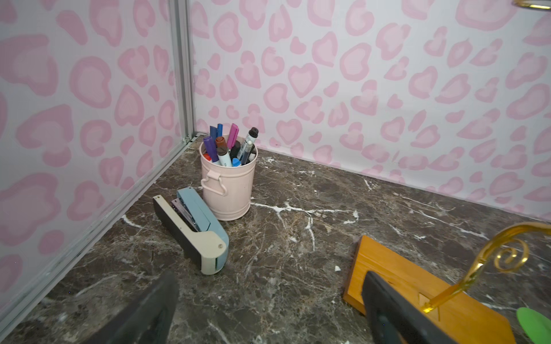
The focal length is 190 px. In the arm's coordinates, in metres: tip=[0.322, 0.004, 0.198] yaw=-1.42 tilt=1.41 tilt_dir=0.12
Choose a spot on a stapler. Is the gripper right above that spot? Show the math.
Stapler: pixel (194, 229)
Going straight down, the gripper lands: below the image
Offset right in the image ≈ -0.084 m
Offset up in the image ≈ 0.149 m
Image right, in the arm's axes = (cos(yaw), sin(yaw)) = (cos(-1.42), sin(-1.42)) = (0.150, -0.989)
Image up, in the arm's axes = (-sin(yaw), cos(yaw)) = (0.989, 0.150)
Move = offset right × image right + offset up × image up = -0.084 × (0.150, -0.989) + 0.149 × (0.989, 0.150) = (0.135, 0.105) m
Target = tip + move = (0.322, 0.004) + (0.135, 0.105) = (0.457, 0.109) m
Distance to move = √(0.135² + 0.105²) = 0.171 m
Lined up (within 0.02 m)? 0.171 ≥ 0.02, so no
